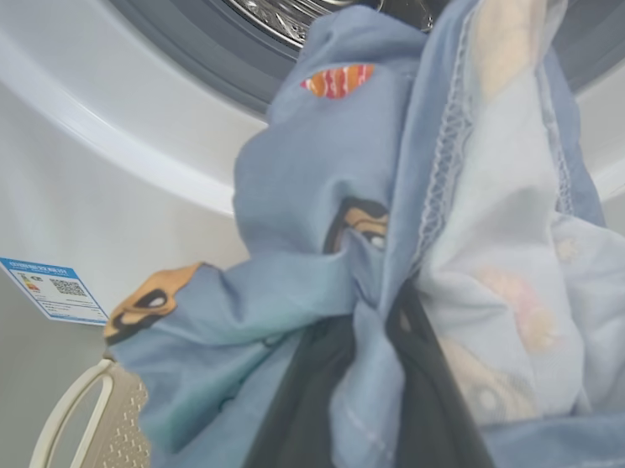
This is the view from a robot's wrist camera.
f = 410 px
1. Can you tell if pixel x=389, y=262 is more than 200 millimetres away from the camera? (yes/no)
No.
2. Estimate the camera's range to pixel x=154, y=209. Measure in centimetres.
30.0 centimetres.
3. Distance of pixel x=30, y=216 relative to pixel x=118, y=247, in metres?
0.059 metres.
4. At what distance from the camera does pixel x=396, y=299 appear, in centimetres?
8.1 centimetres.
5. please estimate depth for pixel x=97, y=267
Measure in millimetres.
362 millimetres.
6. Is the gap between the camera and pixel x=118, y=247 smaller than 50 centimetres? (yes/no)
Yes.
